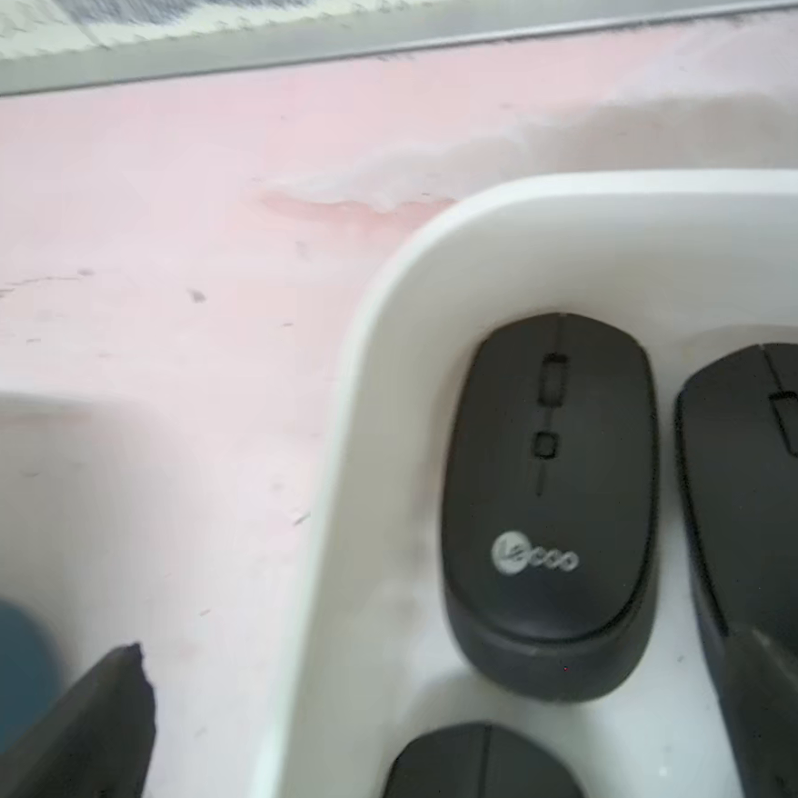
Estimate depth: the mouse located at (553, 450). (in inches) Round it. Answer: The mouse located at (553, 450) sits about 6 in away.
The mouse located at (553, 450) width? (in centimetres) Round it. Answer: Maybe 5 cm.
